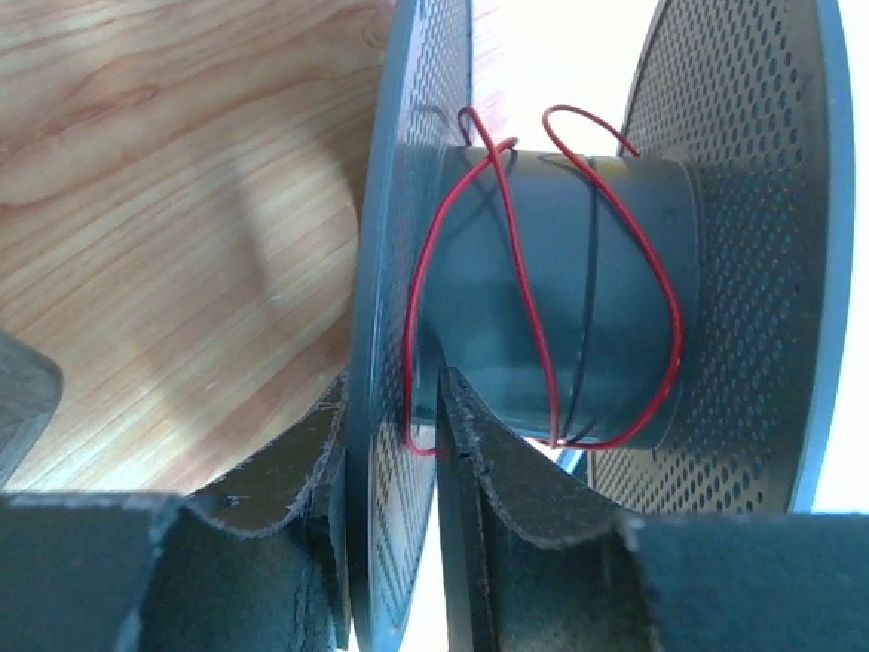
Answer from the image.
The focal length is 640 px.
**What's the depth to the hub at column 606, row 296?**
Roughly 16.1 centimetres

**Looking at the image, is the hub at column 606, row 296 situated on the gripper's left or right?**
Right

